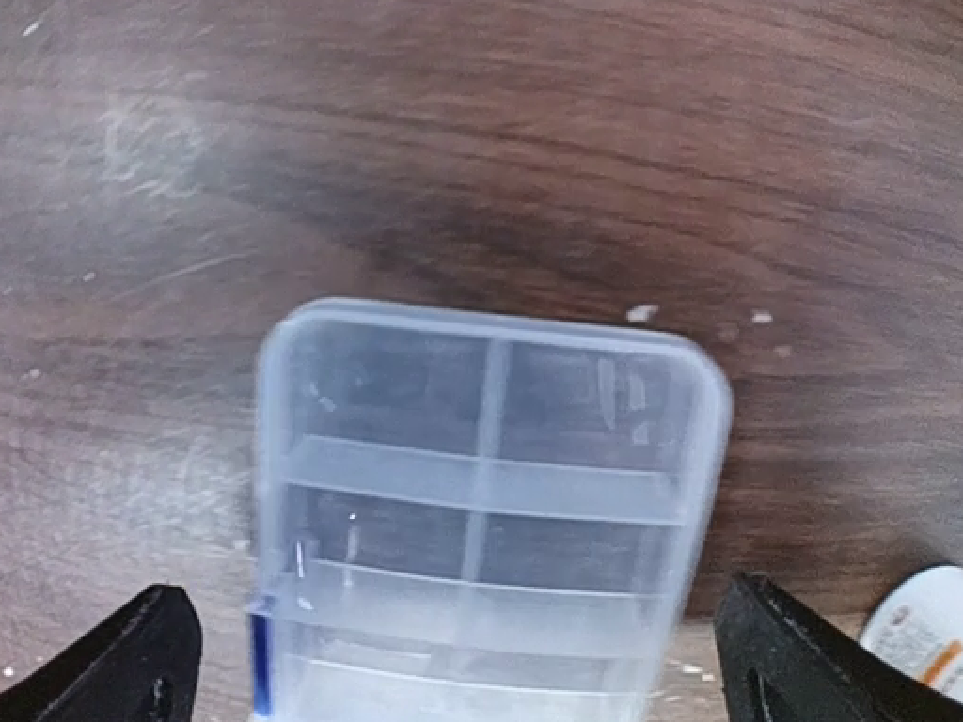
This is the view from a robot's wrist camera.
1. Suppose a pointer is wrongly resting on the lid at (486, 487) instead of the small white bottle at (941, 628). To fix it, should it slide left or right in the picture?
right
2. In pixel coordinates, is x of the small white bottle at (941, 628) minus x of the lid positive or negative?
positive
